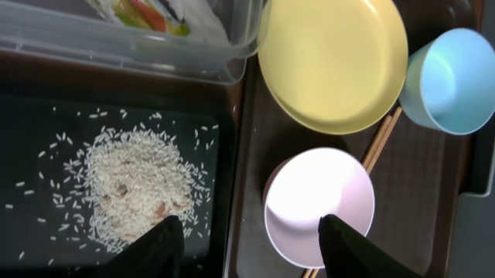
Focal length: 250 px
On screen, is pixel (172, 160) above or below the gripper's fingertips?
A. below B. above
B. above
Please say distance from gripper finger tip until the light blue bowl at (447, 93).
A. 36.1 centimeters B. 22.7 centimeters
A. 36.1 centimeters
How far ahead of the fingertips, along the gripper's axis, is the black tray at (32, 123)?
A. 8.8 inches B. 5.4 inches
B. 5.4 inches
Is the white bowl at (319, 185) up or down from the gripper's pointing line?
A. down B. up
A. down
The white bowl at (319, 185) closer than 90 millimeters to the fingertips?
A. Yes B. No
B. No
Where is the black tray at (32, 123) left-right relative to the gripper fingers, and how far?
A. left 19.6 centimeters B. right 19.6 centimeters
A. left 19.6 centimeters
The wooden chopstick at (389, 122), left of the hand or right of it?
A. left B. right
B. right
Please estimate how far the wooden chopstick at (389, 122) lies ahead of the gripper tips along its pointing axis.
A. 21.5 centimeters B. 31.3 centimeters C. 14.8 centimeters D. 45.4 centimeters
A. 21.5 centimeters
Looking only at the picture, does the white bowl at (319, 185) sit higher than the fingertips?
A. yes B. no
A. yes
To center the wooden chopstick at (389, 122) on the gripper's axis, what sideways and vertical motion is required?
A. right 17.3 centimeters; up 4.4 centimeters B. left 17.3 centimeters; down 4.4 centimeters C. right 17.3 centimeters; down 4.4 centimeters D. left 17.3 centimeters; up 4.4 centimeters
C. right 17.3 centimeters; down 4.4 centimeters
